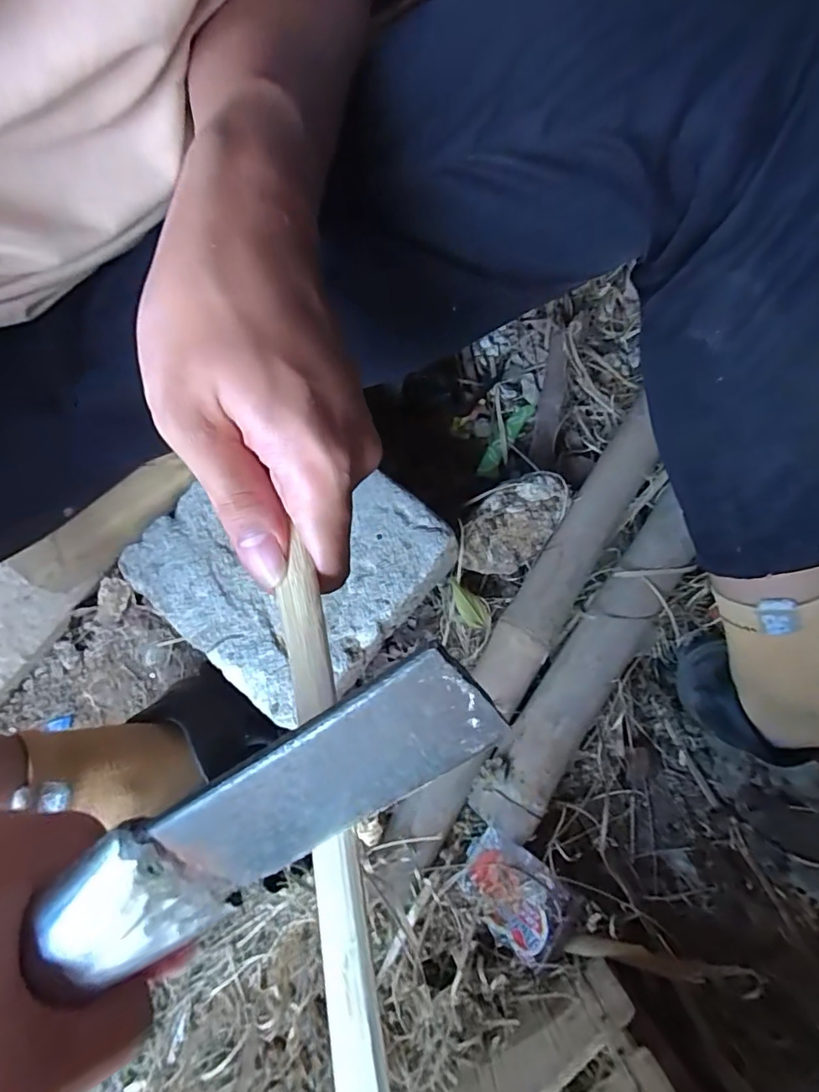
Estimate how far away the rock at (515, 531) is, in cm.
48.9
